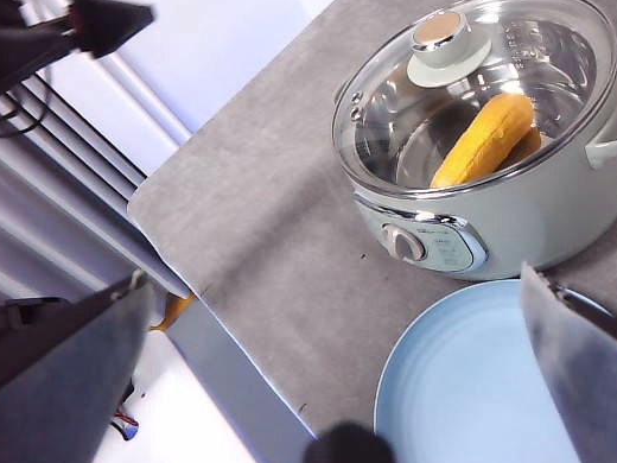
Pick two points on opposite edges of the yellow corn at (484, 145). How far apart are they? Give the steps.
Actual span: about 4.2 cm
Edge pixels: (466, 129), (501, 162)
Span in pixels = sqrt((501 - 466)^2 + (162 - 129)^2) = 48 px
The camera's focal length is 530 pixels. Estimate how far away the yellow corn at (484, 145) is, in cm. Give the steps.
Depth = focal length * actual span / span in pixels = 530 * 4.2 / 48 = 46.4 cm
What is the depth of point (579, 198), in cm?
39.1
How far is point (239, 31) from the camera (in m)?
1.612
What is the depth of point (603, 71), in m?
0.392
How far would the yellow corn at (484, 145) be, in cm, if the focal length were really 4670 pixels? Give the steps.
Depth = focal length * actual span / span in pixels = 4670 * 4.2 / 48 = 408.6 cm
